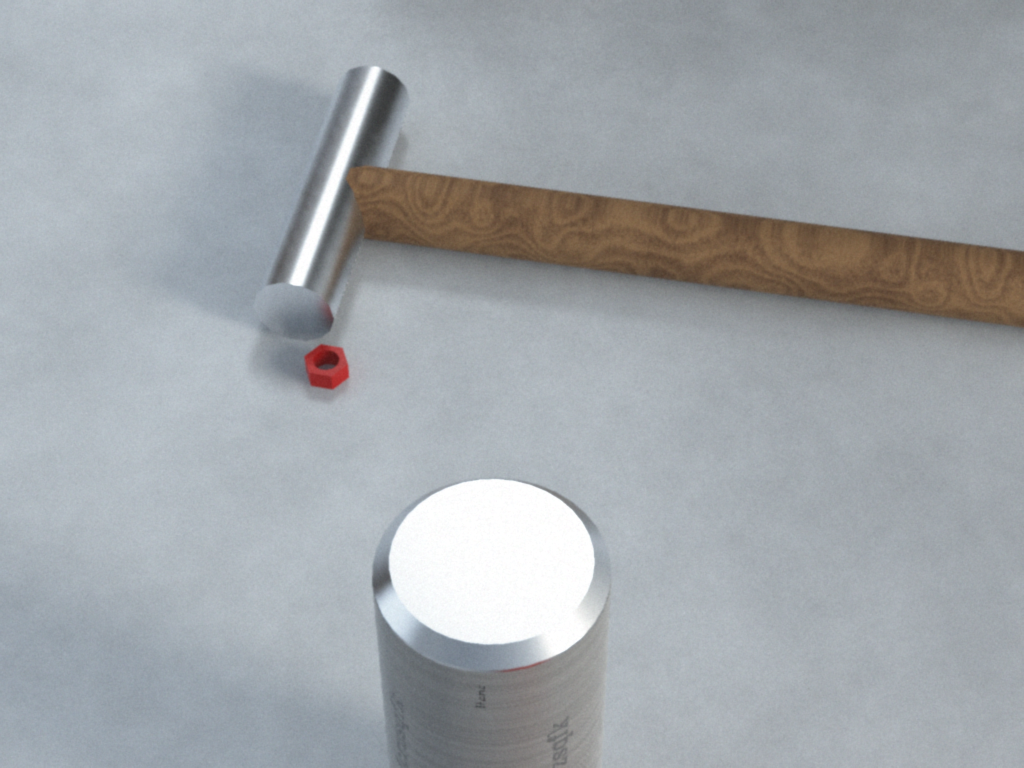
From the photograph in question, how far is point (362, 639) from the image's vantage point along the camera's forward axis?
0.604 meters

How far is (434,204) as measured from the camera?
2.271 feet

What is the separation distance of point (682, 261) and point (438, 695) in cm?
26.4

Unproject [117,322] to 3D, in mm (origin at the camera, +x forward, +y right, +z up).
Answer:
(689, -131, 20)

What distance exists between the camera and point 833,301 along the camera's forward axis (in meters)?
0.687

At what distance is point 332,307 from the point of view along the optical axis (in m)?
0.670

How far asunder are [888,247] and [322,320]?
186 mm

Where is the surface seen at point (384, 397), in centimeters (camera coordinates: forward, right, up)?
(66.6, -4.1, -0.4)

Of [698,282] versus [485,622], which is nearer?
[485,622]

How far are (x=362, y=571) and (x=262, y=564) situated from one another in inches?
1.19

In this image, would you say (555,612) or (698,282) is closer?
(555,612)

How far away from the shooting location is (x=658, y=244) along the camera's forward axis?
2.239 feet

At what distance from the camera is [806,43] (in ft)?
2.573

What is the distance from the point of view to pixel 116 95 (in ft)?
2.513

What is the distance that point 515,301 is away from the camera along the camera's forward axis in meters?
0.694

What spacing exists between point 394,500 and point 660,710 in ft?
0.359

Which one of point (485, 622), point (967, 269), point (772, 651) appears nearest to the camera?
point (485, 622)

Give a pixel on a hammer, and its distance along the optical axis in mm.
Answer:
[589,234], 685 mm
